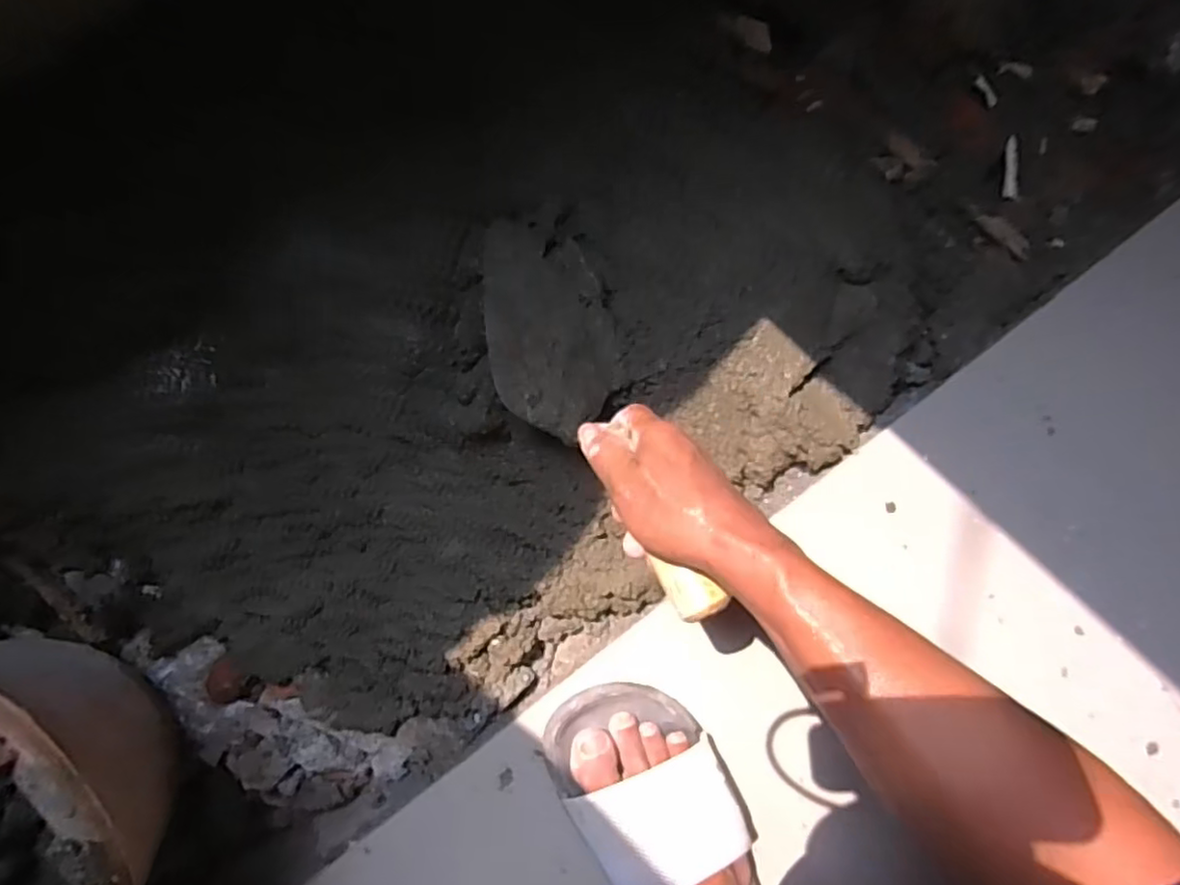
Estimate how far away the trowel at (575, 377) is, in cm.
44.3
